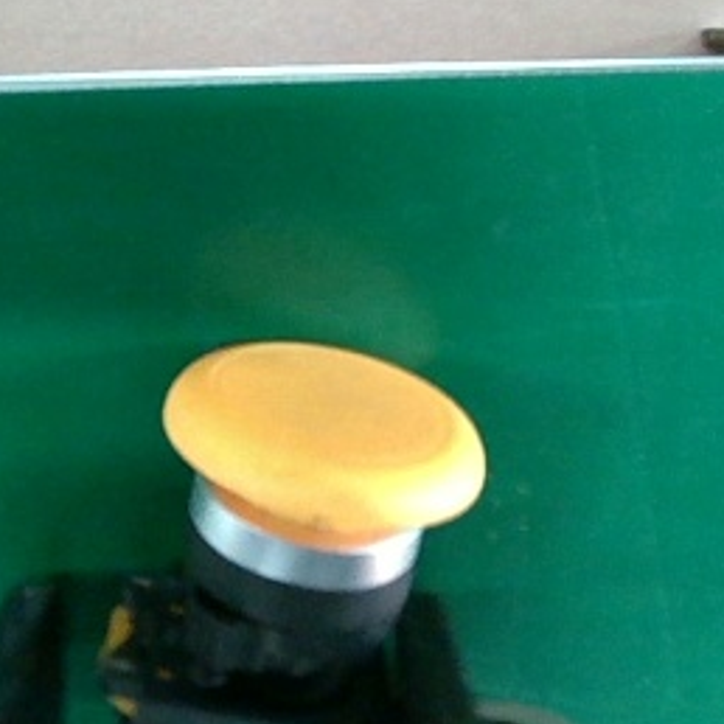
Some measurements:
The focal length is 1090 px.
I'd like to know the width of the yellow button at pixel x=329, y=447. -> 3.6 cm.
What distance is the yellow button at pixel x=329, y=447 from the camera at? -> 12.4 cm.
